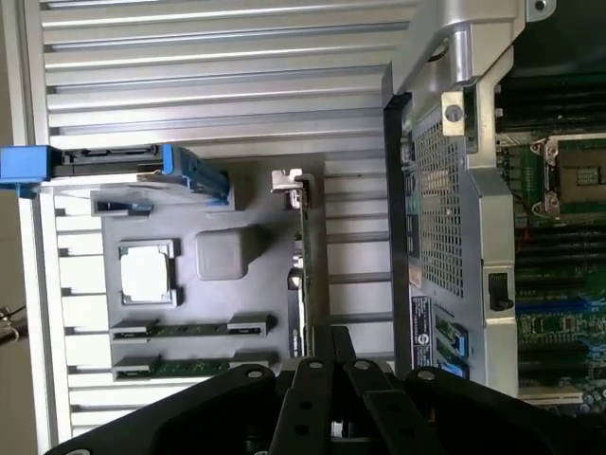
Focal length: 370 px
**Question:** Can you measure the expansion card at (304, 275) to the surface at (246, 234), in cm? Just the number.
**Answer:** 6.1

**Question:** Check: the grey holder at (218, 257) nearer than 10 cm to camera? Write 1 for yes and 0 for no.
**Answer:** 0

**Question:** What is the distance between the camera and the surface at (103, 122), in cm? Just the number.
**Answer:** 36.6

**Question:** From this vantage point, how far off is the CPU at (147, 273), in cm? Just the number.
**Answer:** 34.7

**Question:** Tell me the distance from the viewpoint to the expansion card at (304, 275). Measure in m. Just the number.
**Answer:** 0.282

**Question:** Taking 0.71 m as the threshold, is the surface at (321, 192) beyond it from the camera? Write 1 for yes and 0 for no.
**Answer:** 0

